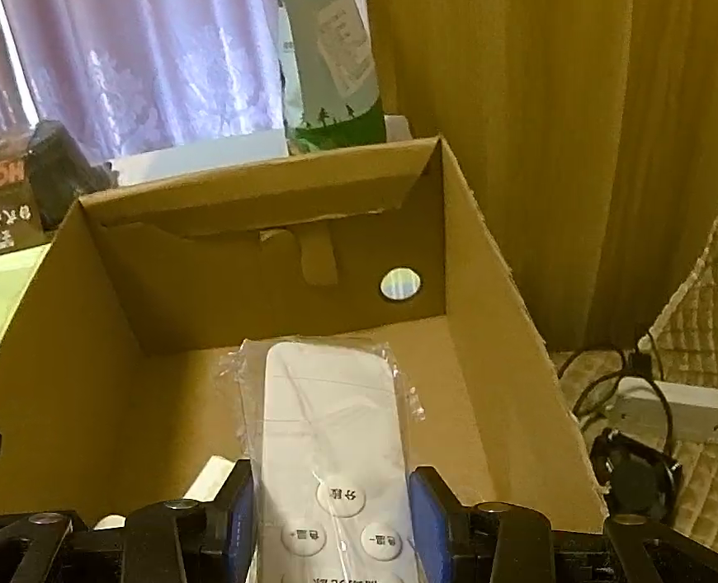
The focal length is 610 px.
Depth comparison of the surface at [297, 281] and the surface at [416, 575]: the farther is the surface at [297, 281].
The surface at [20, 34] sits 50.4 inches from the camera.
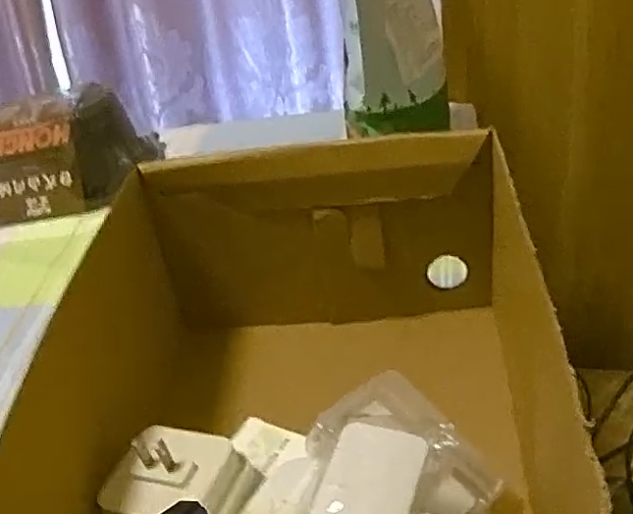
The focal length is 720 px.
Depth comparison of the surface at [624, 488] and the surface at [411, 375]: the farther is the surface at [624, 488].
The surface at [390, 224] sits 17.1 inches from the camera.
